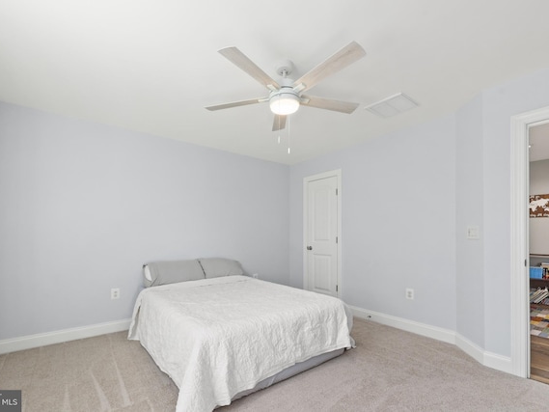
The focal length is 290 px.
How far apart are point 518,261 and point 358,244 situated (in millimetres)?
1771

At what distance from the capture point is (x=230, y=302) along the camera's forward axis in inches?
102

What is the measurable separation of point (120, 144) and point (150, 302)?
187 cm

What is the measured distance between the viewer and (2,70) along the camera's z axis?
2130 millimetres

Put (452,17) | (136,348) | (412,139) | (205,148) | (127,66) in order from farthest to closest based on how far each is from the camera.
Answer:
(205,148) → (412,139) → (136,348) → (127,66) → (452,17)

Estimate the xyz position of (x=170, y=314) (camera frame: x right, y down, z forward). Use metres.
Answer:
(-0.83, 0.86, 2.26)

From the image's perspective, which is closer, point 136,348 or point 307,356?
point 307,356

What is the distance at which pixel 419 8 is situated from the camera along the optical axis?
1607 mm

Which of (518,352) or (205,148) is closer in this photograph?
(518,352)

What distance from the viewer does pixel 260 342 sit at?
2.03 metres

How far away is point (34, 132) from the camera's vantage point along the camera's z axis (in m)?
2.81

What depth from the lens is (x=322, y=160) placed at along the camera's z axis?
14.7 feet

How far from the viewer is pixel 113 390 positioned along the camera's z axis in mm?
2027

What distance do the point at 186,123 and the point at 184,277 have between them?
179 centimetres

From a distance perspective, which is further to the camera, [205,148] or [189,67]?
[205,148]

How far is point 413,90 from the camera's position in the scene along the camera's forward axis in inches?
100

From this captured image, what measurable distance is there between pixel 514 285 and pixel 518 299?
0.11 meters

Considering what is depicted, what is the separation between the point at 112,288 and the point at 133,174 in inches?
52.5

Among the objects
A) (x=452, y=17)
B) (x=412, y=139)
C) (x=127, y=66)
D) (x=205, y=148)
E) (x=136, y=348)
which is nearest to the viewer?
(x=452, y=17)

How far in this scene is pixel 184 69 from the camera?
2.14 meters

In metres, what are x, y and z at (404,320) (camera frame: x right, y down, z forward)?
(1.49, 1.32, 3.37)

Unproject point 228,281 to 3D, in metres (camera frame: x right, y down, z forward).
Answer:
(-0.58, 0.94, 3.56)

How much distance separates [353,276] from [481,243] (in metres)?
1.68
